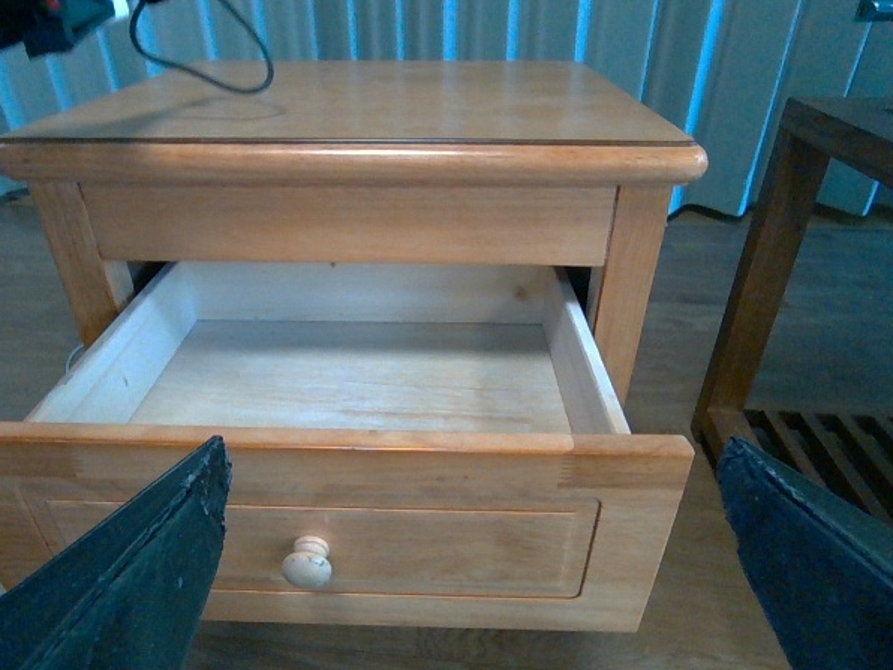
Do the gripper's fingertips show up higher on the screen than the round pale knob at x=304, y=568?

yes

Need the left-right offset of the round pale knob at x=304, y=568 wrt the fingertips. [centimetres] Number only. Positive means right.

-6.3

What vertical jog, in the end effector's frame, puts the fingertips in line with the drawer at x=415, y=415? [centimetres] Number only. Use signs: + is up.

-22.7

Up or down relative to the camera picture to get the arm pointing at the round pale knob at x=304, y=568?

down

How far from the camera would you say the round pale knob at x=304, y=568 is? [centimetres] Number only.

29.7

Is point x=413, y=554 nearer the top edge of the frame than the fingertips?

no

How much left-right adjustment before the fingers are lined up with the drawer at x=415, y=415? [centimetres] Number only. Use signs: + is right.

-0.8

